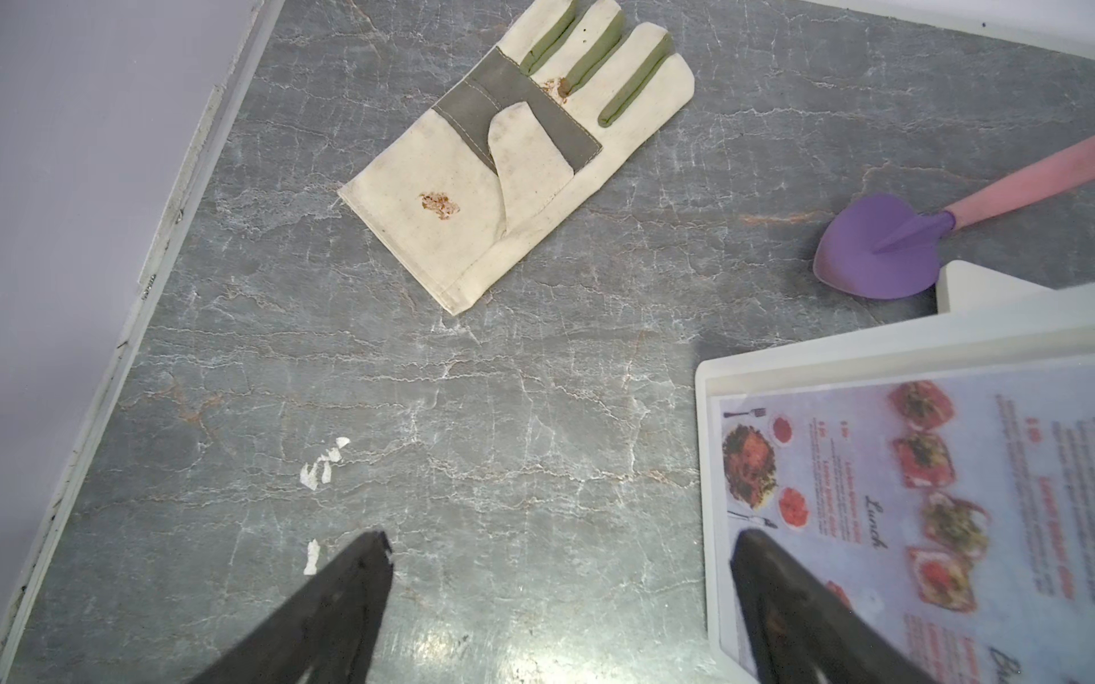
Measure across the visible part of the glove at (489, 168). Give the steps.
Real size ~ 23.9 cm
Opposite edges: (398, 257), (622, 39)
Size in pixels = sqrt((622 - 398)**2 + (257 - 39)**2) = 313 px
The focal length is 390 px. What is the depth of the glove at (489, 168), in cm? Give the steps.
Distance from the camera = focal length * real size / size in pixels = 390 * 23.9 / 313 = 29.8 cm
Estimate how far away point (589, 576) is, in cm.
24.1
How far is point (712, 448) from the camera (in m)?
0.241
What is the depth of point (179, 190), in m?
0.296
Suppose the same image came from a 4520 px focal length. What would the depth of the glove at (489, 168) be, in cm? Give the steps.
Distance from the camera = focal length * real size / size in pixels = 4520 * 23.9 / 313 = 345.1 cm
